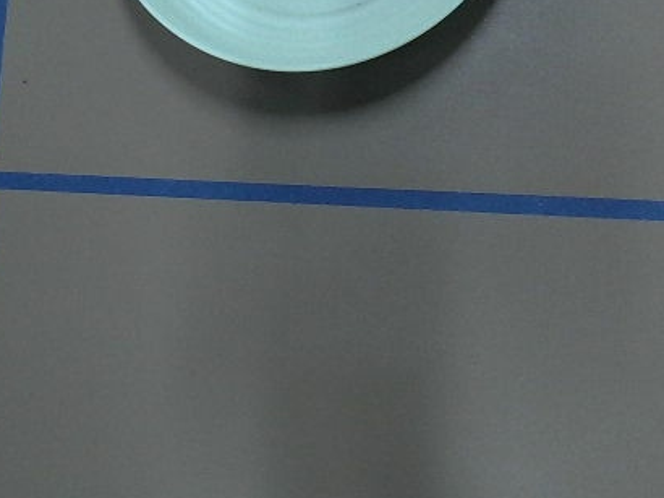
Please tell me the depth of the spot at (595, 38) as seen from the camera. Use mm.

Approx. 390 mm

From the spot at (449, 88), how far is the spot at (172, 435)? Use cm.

Approx. 24.1 cm

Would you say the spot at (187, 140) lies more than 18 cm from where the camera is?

Yep

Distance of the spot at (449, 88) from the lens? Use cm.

Approx. 39.9 cm

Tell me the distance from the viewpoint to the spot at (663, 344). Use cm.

Approx. 37.8 cm

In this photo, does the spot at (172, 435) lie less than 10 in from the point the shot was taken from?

Nope

